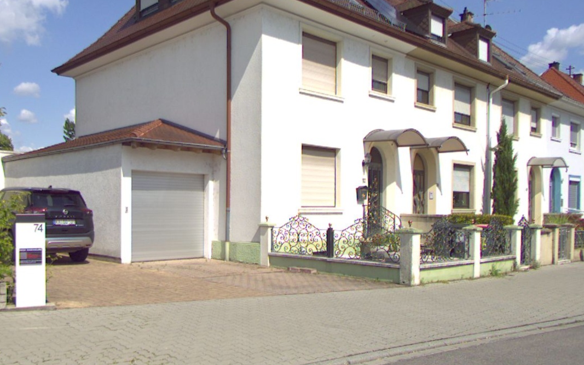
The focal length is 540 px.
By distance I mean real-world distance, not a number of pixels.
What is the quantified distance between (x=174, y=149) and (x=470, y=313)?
7.56 metres

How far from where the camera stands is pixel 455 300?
9135mm

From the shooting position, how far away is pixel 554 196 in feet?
90.8

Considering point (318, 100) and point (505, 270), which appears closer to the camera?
point (505, 270)

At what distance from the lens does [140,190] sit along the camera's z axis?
12611 mm

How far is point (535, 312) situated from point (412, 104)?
1054 centimetres

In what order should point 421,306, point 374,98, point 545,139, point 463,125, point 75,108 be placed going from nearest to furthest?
point 421,306, point 374,98, point 75,108, point 463,125, point 545,139

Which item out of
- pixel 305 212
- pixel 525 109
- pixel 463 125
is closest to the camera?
pixel 305 212

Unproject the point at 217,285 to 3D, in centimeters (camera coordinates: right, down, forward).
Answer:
(-128, 171, 920)

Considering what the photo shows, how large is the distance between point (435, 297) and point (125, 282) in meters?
5.19

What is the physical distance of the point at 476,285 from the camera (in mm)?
10719

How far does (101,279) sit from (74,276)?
793 millimetres

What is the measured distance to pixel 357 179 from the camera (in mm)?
15891

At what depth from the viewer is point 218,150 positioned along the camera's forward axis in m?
13.8

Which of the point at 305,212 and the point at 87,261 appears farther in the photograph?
the point at 305,212

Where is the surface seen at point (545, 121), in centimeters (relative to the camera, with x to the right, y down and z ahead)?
(1110, -254, 2698)

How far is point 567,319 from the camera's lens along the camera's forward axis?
8.46m

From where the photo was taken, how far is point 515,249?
44.6ft

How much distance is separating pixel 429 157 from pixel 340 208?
17.9ft

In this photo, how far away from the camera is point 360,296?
347 inches

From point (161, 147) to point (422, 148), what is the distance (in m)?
9.50

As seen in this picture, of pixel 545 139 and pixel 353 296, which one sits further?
pixel 545 139

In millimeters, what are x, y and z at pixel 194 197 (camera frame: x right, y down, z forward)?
(-2536, 369, 13872)
